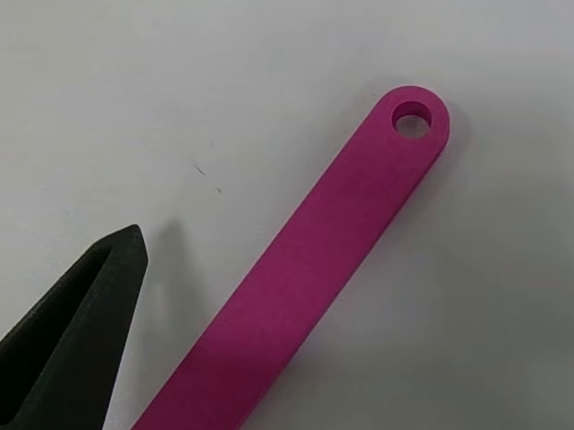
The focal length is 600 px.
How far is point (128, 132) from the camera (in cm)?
14.9
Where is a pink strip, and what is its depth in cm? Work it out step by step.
Pixel: (240, 354)
Edges: (221, 309), (289, 360)
Apparent size = sqrt((289 - 221)^2 + (360 - 309)^2) = 85 px
Physical size ≈ 1.8 cm
Depth = focal length * physical size / apparent size = 600 * 1.8 / 85 = 12.7 cm
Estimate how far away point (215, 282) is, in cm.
14.0
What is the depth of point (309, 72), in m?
0.15
